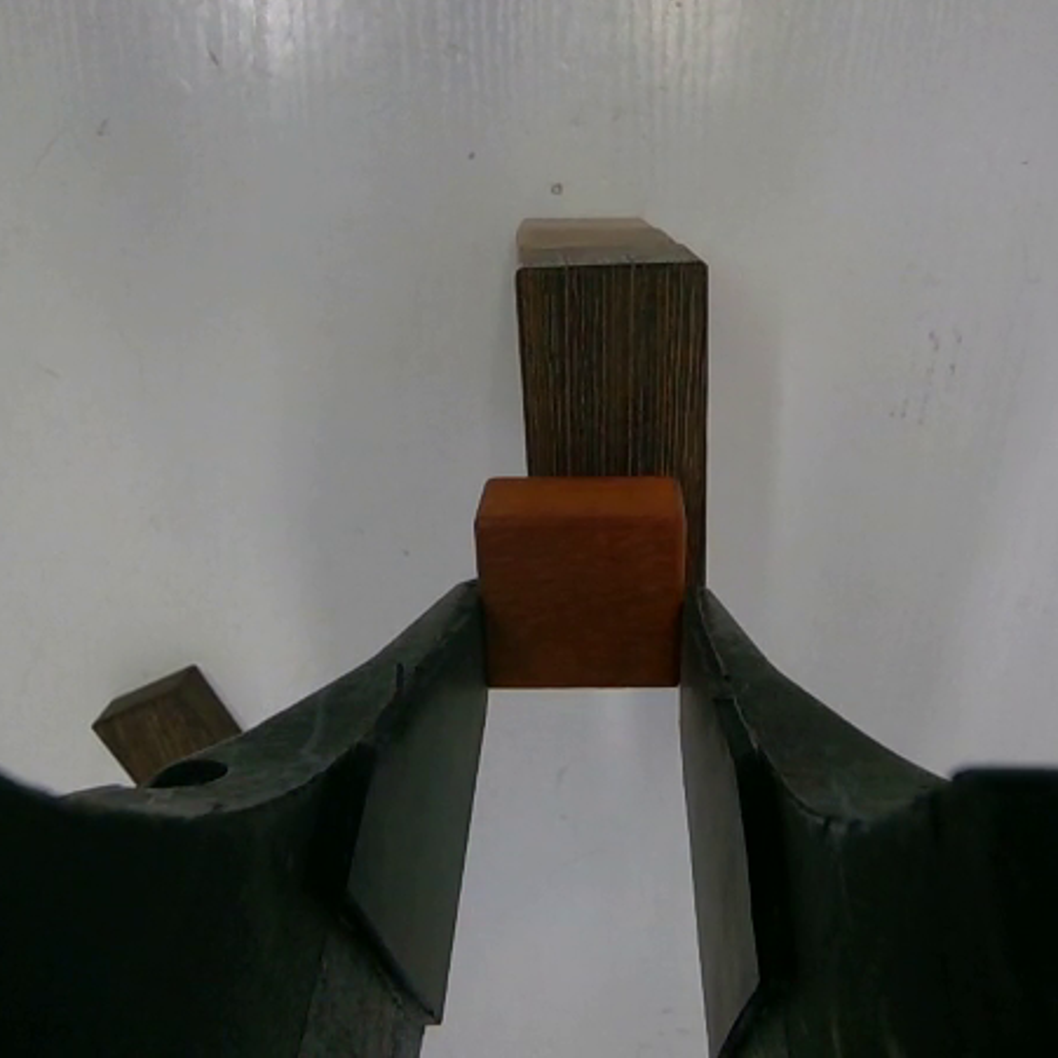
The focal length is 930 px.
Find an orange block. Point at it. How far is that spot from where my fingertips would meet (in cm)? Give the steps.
Where the fingertips would meet: at (583, 605), depth ≈ 14.9 cm
Orange block: at (582, 582), depth ≈ 12.9 cm
Ahead = object depth - fingertip depth = 12.9 - 14.9 = -2.0 cm
Right of the fingertips ≈ 0.1 cm
Down from the fingertips ≈ -0.6 cm
Straight-line distance = √(ahead² + right² + down²) = √((-2.0)² + 0.1² + (-0.6)²) = 2.1 cm
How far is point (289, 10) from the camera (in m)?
0.217
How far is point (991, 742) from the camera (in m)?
0.302
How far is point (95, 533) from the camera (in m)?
0.261
